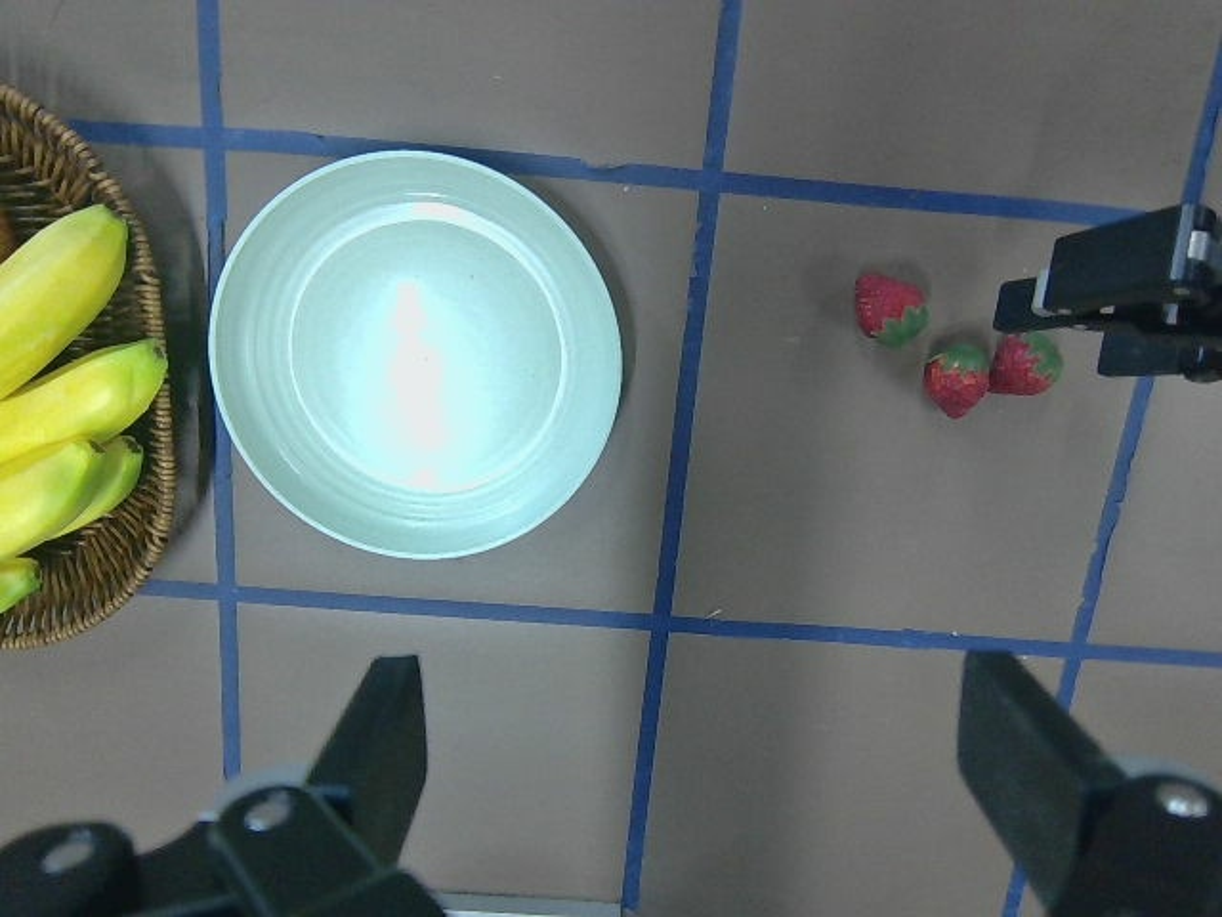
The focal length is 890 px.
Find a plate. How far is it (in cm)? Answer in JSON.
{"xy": [413, 333], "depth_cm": 44.4}
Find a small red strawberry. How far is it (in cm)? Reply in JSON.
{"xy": [892, 314], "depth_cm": 43.1}
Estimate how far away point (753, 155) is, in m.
0.43
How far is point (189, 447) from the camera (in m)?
0.47
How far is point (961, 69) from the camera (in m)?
0.42
